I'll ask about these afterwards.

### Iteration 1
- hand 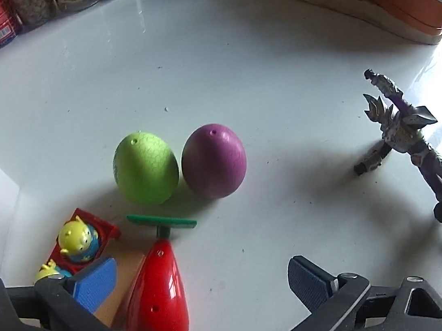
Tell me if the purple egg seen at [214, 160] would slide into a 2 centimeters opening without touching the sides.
no

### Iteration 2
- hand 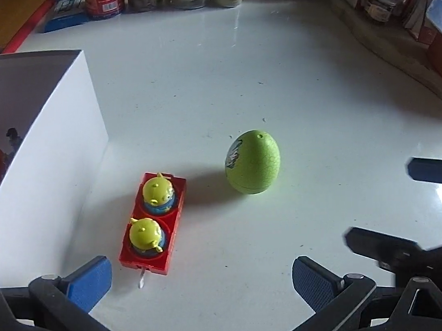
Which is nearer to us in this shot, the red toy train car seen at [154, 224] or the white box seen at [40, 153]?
the white box
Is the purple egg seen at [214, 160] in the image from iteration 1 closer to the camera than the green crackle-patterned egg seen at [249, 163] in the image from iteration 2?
yes
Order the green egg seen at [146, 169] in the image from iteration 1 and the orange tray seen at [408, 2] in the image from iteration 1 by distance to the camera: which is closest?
the green egg
